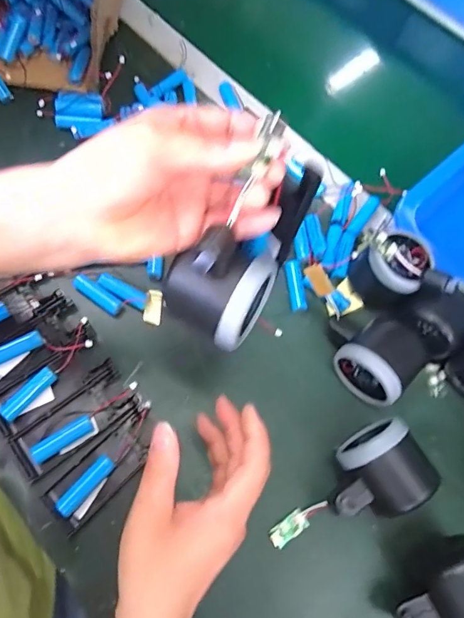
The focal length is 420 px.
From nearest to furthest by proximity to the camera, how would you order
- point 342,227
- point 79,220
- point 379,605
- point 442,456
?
point 79,220
point 379,605
point 442,456
point 342,227

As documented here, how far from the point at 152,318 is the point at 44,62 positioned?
32.4cm

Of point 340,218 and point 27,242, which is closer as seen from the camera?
point 27,242

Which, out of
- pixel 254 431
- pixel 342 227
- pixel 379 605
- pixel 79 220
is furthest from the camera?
pixel 342 227

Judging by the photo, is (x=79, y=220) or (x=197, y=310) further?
(x=197, y=310)

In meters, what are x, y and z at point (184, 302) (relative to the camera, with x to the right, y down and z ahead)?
(-0.031, -0.005, 0.265)

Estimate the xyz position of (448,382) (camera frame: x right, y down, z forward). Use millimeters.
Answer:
(195, 67, 408)

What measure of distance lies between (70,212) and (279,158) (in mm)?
109

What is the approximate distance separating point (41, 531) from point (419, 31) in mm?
976

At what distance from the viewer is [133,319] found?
394 millimetres

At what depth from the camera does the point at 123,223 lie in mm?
214

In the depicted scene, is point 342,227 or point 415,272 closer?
point 415,272

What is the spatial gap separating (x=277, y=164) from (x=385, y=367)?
209 millimetres

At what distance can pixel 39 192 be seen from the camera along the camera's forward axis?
208 mm

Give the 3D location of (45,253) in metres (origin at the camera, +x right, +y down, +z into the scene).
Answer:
(-0.104, -0.031, 0.224)

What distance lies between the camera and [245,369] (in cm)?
40.7

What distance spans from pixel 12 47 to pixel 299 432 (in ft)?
1.647

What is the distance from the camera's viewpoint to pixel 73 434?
331mm

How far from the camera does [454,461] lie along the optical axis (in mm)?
391

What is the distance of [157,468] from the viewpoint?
24.2cm

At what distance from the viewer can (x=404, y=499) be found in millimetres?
319

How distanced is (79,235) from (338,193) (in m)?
0.309

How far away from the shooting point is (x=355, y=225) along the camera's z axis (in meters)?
0.443
